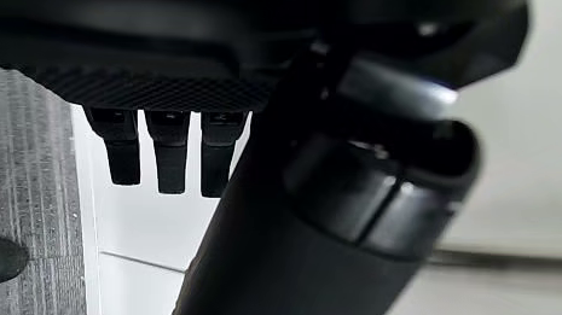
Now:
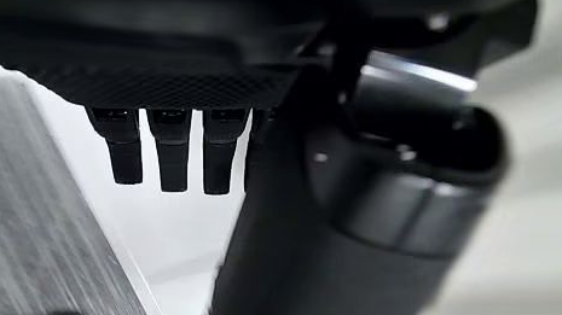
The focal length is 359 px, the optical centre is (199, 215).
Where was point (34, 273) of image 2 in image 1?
out of view
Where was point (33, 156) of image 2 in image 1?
hidden
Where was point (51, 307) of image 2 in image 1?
out of view
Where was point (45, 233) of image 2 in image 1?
[18, 159]
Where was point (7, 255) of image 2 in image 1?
out of view
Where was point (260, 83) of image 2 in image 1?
on the gripper
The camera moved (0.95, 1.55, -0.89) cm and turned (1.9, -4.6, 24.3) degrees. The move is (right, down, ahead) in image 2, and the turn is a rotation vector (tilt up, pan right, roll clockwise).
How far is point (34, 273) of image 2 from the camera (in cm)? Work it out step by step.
In image 1: out of view, so can't triangulate
Estimated depth ≈ 55.2 cm
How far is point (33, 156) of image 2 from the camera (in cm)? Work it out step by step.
In image 1: hidden, so can't triangulate
Estimated depth ≈ 59.2 cm
